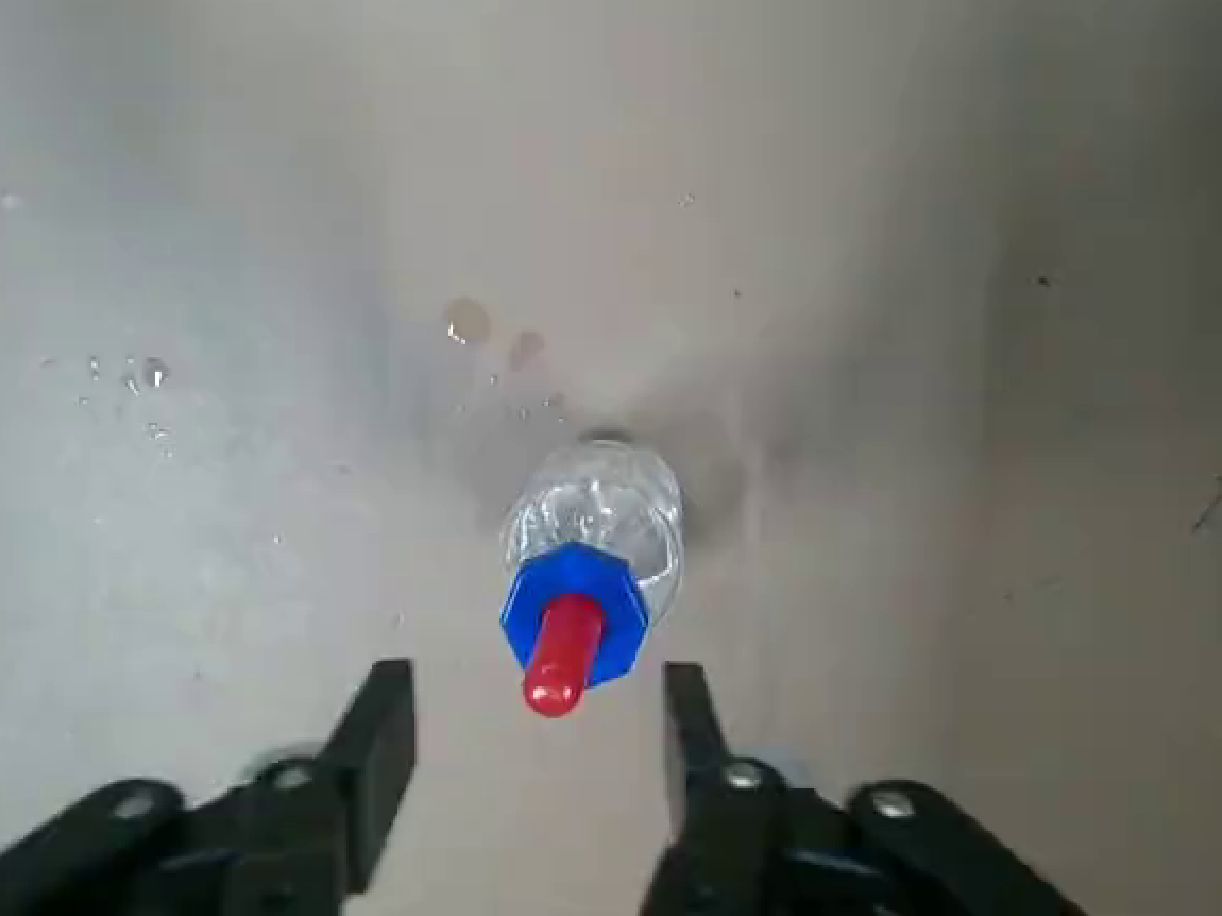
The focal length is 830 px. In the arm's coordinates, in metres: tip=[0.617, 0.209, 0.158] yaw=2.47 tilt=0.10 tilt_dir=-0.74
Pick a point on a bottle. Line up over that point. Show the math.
Bottle: at (596, 521)
Where the gripper would land: (564, 634)
Offset right in the image ~ 0.002 m
Offset up in the image ~ 0.013 m
Image right, in the arm's axes = (cos(yaw), sin(yaw)) = (cos(2.47), sin(2.47)) = (-0.783, 0.622)
Image up, in the arm's axes = (-sin(yaw), cos(yaw)) = (-0.622, -0.783)
Move = offset right * image right + offset up * image up = 0.002 * (-0.783, 0.622) + 0.013 * (-0.622, -0.783) = (-0.010, -0.009) m
New position = tip + move = (0.617, 0.209) + (-0.010, -0.009) = (0.607, 0.200) m
Distance to move = sqrt((-0.010)**2 + (-0.009)**2) = 0.013 m
Lined up before the move (within 0.02 m)? 0.013 < 0.02, so yes
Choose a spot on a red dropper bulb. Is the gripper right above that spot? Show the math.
Red dropper bulb: at (572, 619)
Where the gripper would land: (564, 634)
Offset right in the image ~ 0.001 m
Offset up in the image ~ 0.001 m
Image right, in the arm's axes = (cos(yaw), sin(yaw)) = (cos(2.47), sin(2.47)) = (-0.783, 0.622)
Image up, in the arm's axes = (-sin(yaw), cos(yaw)) = (-0.622, -0.783)
Move = offset right * image right + offset up * image up = 0.001 * (-0.783, 0.622) + 0.001 * (-0.622, -0.783) = (-0.001, 0.000) m
New position = tip + move = (0.617, 0.209) + (-0.001, 0.000) = (0.616, 0.209) m
Distance to move = sqrt((-0.001)**2 + 0.000**2) = 0.001 m
Lined up (within 0.02 m)? 0.001 < 0.02, so yes
